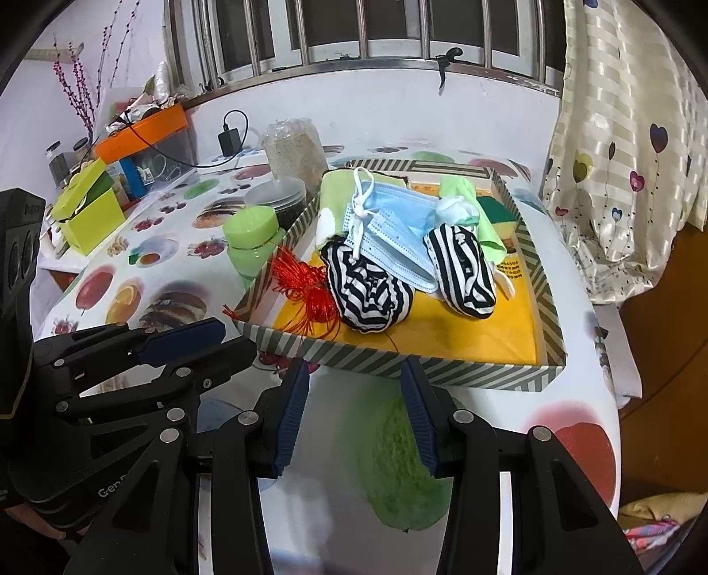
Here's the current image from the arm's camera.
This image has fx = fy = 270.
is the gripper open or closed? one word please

open

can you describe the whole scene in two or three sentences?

a black gripper reaches over a table with a food-print cover, toward a shallow striped box holding face masks, black and white striped fabric bundles, green cloths and a red tassel-like bundle. green and clear containers, a plastic bag and a black plug with a cable sit behind it on the left. there's a barred window at the back and a pale curtain with heart shapes on the right.

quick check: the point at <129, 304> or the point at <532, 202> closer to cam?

The point at <129, 304>.

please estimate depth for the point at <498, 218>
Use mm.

249 mm.

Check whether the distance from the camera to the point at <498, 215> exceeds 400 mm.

Nope.

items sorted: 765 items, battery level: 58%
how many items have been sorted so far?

765 items

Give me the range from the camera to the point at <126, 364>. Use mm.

112 mm.

